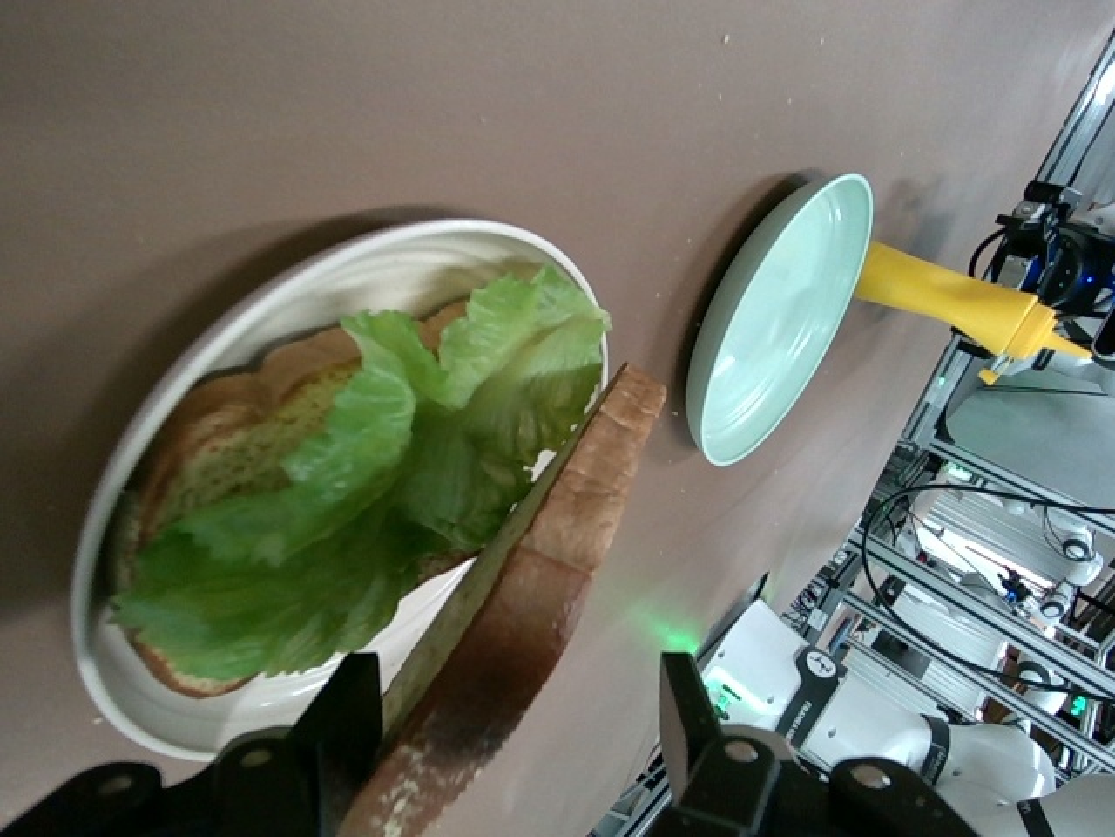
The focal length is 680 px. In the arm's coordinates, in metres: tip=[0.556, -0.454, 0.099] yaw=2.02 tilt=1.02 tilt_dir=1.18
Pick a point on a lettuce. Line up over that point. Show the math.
Lettuce: pixel (384, 497)
Going straight down, the gripper lands at: (352, 527)
Gap right in the image ≈ 0.014 m
Gap up in the image ≈ 0.000 m
Image right, in the arm's axes = (cos(yaw), sin(yaw)) = (cos(2.02), sin(2.02)) = (-0.434, 0.901)
Image up, in the arm's axes = (-sin(yaw), cos(yaw)) = (-0.901, -0.434)
Move = gap right · image right + gap up · image up = 0.014 · (-0.434, 0.901) + 0.000 · (-0.901, -0.434) = (-0.006, 0.013) m
Target = tip + move = (0.556, -0.454) + (-0.006, 0.013) = (0.550, -0.441) m
Length of the move = √((-0.006)² + 0.013²) = 0.014 m
Lined up before the move (within 0.02 m)? 0.014 < 0.02, so yes
